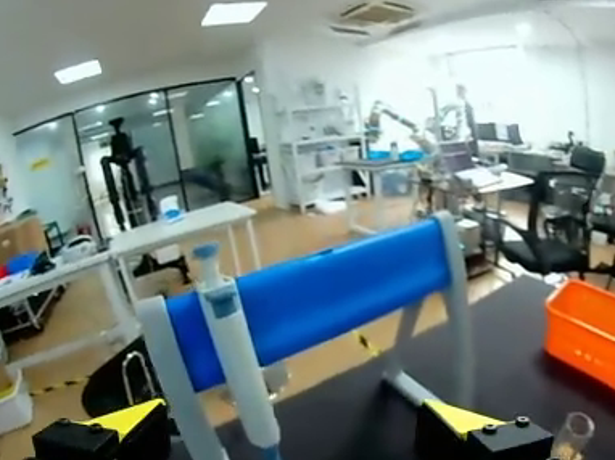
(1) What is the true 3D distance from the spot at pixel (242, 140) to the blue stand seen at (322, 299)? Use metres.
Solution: 5.95 m
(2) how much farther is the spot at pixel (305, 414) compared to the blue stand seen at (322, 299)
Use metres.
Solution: I'd say 0.17 m.
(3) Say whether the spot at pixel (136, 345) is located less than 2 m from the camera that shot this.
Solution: Yes.
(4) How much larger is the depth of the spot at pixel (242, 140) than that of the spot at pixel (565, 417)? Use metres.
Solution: The spot at pixel (242, 140) sits 5.54 m further back.
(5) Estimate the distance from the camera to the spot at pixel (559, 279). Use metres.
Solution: The spot at pixel (559, 279) sits about 2.00 m away.
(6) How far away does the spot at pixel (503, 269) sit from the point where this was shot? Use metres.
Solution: 2.44 m or so.
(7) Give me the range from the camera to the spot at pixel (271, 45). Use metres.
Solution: 4.32 m.
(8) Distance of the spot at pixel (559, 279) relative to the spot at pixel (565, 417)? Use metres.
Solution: Around 2.25 m.
